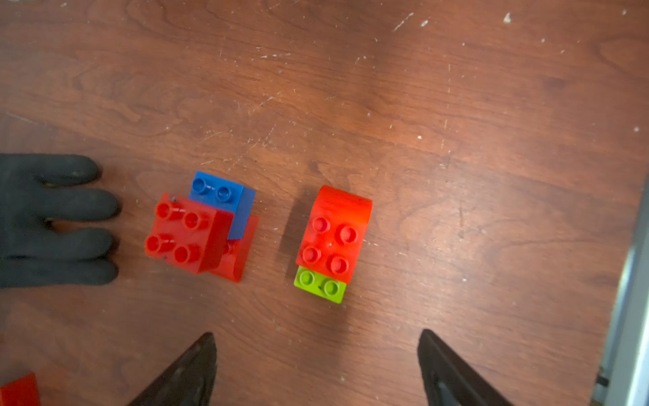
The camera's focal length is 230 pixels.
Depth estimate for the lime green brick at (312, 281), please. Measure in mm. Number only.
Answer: 142
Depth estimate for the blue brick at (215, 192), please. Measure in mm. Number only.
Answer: 134
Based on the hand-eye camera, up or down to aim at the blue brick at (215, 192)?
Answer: up
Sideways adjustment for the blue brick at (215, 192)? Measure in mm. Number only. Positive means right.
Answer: -62
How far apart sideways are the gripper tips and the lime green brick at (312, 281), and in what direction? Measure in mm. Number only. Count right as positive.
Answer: -5
